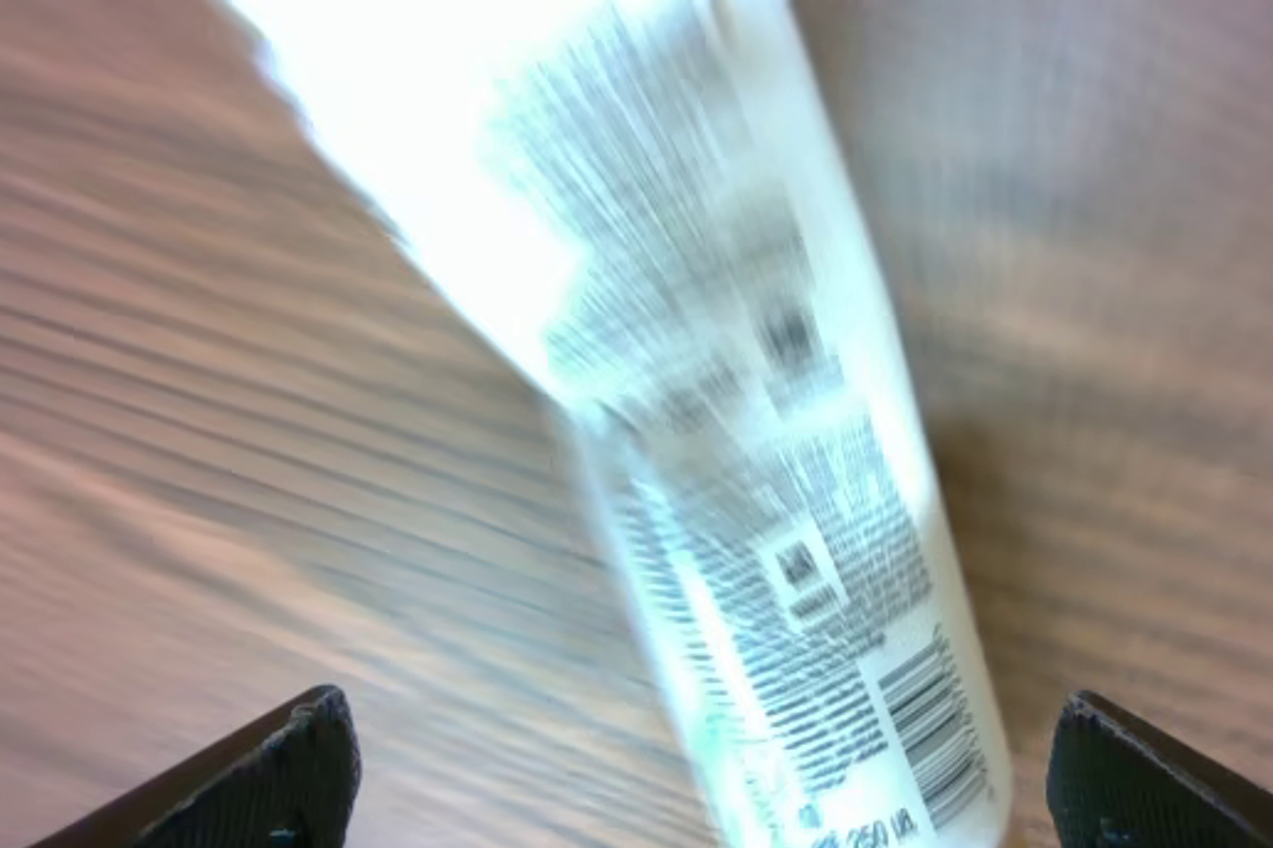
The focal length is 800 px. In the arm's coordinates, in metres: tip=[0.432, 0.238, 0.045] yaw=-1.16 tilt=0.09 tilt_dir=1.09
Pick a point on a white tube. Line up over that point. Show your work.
White tube: at (751, 435)
Spot straight below the gripper: (714, 548)
Error right in the image ≈ 0.005 m
Error up in the image ≈ 0.033 m
Image right, in the arm's axes = (cos(yaw), sin(yaw)) = (cos(-1.16), sin(-1.16)) = (0.399, -0.917)
Image up, in the arm's axes = (-sin(yaw), cos(yaw)) = (0.917, 0.399)
Move = error right × image right + error up × image up = 0.005 × (0.399, -0.917) + 0.033 × (0.917, 0.399) = (0.032, 0.009) m
Target = tip + move = (0.432, 0.238) + (0.032, 0.009) = (0.464, 0.247) m
Length of the move = √(0.032² + 0.009²) = 0.033 m
Already lined up (within 0.02 m)? 0.033 ≥ 0.02, so no
